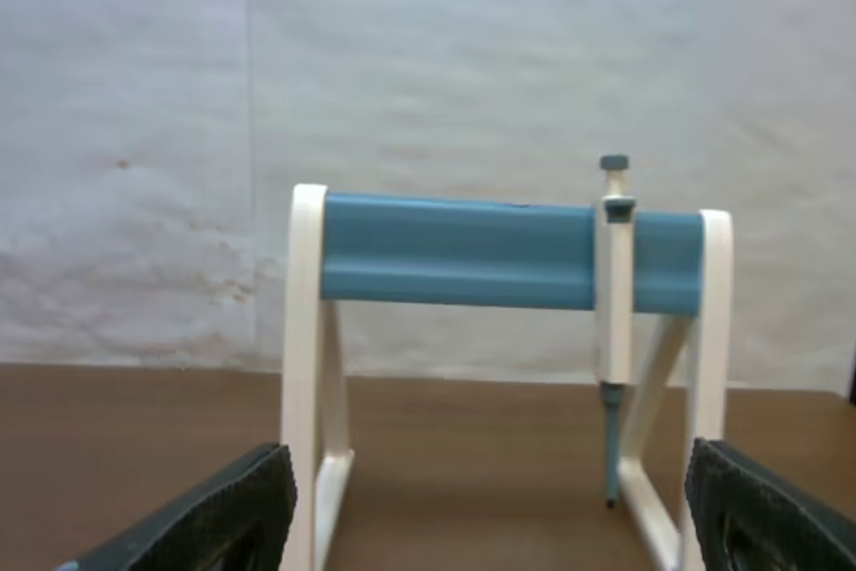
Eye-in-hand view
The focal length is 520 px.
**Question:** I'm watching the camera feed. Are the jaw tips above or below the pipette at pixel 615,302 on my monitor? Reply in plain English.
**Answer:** The jaw tips appear below the pipette at pixel 615,302 in the picture.

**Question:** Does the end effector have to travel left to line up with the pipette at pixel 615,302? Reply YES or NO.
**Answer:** NO

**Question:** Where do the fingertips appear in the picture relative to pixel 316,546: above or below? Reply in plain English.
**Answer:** The fingertips appear above pixel 316,546 in the picture.

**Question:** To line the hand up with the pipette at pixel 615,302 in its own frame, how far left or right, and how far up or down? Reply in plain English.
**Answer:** The alignment correction needed for the pipette at pixel 615,302 in the end effector's frame is 7.5cm to the right and 9.2cm down.

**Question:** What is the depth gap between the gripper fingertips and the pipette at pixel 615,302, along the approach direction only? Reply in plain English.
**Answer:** The remaining forward travel before the fingers are even with the pipette at pixel 615,302 is 21.9cm.

